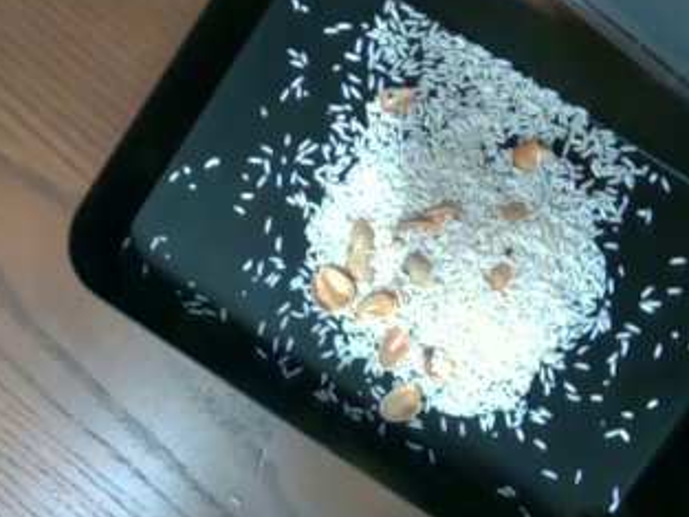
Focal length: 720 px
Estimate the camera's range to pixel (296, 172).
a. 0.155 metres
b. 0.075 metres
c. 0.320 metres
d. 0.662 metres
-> c
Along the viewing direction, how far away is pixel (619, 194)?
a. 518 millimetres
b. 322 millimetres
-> b
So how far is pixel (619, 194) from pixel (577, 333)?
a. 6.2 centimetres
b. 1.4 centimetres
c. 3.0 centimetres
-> a
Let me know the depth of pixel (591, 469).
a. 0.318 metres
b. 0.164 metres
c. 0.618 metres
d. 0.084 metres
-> a
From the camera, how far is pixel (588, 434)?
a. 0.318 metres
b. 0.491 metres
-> a
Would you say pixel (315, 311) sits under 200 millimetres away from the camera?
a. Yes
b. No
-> b
